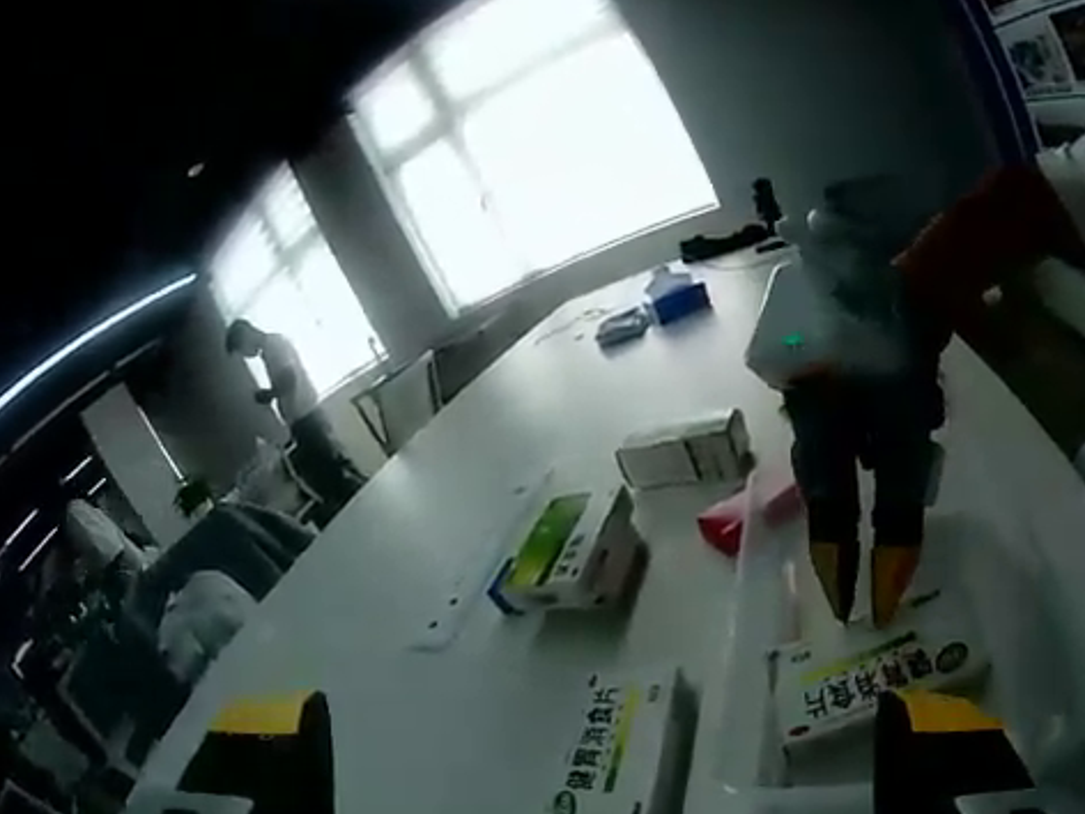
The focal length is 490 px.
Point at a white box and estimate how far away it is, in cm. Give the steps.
Pixel: (699, 451)
Edges: (616, 456), (747, 443)
Size in the image = √((747 - 616)² + (456 - 443)²) = 132 px
Physical size ≈ 13.3 cm
Distance = focal length · physical size / size in the image = 490 · 13.3 / 132 = 49.4 cm
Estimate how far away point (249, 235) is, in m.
2.894
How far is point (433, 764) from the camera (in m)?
0.313
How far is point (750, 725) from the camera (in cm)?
25.1
